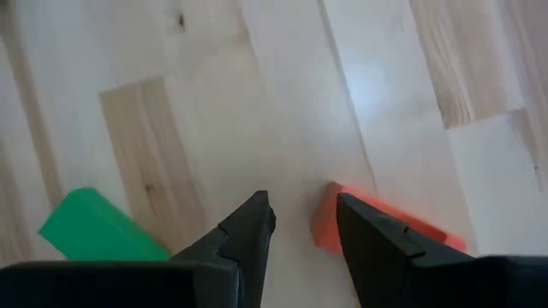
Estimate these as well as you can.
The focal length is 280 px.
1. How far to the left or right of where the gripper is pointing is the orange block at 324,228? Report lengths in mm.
To line the gripper up with the orange block at 324,228, it needs to move 13 millimeters right.
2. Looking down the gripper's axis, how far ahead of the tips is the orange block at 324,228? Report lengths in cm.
Projected onto the approach axis, the distance from the fingertips to the orange block at 324,228 comes to 2.6 centimeters.
